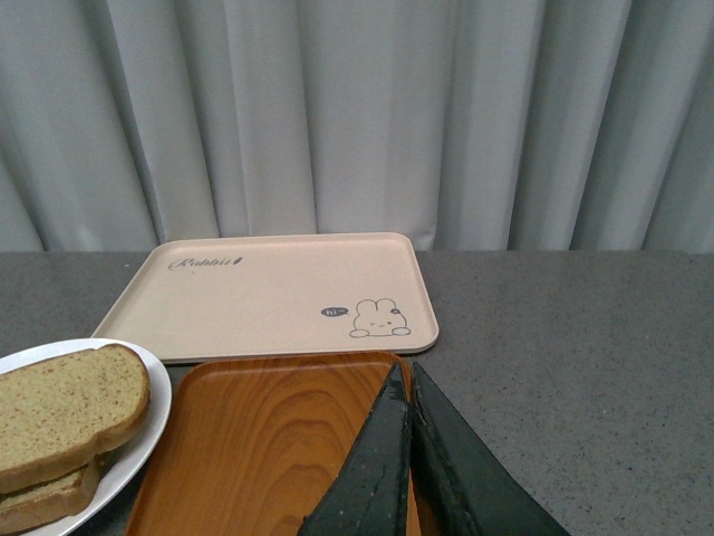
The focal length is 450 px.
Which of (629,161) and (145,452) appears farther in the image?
(629,161)

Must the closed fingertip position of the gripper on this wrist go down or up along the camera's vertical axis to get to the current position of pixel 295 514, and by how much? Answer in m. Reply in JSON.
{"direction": "down", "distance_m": 0.151}

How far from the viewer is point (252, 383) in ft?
1.416

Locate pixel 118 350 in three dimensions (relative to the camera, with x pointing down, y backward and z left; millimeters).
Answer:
(65, -374, 203)

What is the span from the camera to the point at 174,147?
1.898 feet

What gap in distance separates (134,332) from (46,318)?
127 mm

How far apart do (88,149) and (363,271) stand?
40.1 centimetres

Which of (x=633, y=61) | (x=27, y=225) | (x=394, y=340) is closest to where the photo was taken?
(x=394, y=340)

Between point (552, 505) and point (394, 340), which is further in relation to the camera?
point (394, 340)

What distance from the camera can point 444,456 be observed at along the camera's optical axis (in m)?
0.071

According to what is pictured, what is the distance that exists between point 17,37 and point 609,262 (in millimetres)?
806

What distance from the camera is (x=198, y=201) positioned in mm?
631

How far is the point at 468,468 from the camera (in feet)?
0.223

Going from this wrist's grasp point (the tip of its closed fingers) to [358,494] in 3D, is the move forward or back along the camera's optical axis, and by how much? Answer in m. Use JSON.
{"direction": "back", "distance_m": 0.037}

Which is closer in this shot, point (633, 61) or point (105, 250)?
point (633, 61)

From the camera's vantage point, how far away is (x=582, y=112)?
0.567 meters

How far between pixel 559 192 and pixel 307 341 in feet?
1.362

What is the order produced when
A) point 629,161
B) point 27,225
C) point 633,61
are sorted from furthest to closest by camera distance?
point 27,225 > point 629,161 > point 633,61

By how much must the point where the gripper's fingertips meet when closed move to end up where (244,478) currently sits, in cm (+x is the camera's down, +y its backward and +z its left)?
(13.7, -24.3, 9.6)

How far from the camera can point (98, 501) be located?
0.965 ft

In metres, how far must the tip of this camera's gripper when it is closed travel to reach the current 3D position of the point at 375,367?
0.352

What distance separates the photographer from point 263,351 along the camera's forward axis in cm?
47.4

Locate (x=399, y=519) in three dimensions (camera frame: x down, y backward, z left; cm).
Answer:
(3.4, -6.1, -0.6)

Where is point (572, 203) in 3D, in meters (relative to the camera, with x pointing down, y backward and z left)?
(-0.099, -0.631, -0.307)

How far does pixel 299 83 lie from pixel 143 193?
0.925 ft

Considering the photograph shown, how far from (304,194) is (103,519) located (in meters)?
0.443

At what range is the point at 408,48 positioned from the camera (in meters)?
0.537
